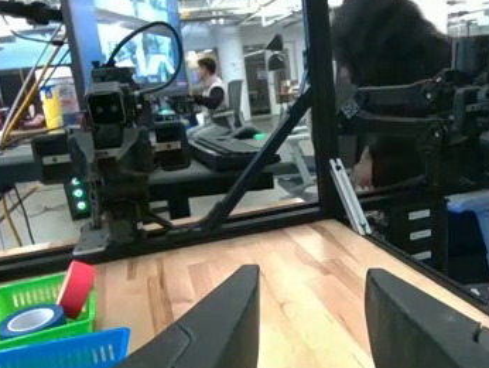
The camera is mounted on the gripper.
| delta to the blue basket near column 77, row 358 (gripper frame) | Left 17.9 centimetres, then down 20.1 centimetres, then forward 22.8 centimetres |
